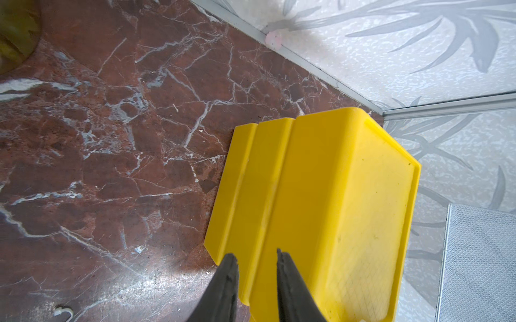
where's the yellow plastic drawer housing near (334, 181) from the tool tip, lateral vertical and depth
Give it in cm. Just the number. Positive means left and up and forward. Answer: (-6.3, 0.8, 6.0)
